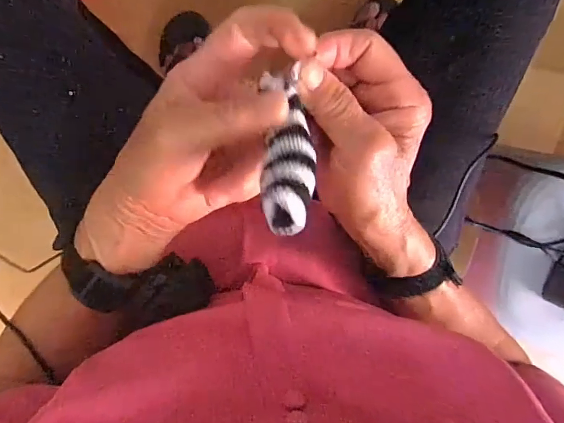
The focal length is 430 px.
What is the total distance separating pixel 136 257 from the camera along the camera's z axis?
0.884 ft

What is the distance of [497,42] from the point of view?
0.411 m

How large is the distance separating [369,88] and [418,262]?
119mm

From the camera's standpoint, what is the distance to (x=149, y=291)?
0.952 ft

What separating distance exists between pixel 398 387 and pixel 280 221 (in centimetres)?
12.5

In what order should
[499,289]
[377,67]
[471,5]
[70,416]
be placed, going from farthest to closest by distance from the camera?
1. [499,289]
2. [471,5]
3. [377,67]
4. [70,416]

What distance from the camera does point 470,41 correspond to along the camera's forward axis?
1.409 ft

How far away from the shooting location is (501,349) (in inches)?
13.26

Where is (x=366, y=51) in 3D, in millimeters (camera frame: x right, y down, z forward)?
(44, -84, 225)

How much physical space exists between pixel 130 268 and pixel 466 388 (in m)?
0.209

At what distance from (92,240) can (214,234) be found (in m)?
0.090

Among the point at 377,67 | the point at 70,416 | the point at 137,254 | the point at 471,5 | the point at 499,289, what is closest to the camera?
the point at 70,416

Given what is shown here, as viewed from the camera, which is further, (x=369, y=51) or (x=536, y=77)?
(x=536, y=77)

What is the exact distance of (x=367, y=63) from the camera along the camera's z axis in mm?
227

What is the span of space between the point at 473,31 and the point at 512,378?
33.5 cm

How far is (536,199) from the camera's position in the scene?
56.5 cm

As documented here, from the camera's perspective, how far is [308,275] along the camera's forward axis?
0.327m

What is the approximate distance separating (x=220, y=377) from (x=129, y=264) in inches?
3.63

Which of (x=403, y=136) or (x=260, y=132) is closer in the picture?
(x=260, y=132)

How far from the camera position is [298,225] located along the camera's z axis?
0.191 meters

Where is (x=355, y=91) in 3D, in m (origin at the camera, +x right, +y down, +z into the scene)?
(0.042, -0.068, 0.245)

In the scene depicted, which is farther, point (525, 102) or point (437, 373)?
point (525, 102)

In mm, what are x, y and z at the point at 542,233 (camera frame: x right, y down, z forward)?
(344, 29, 573)
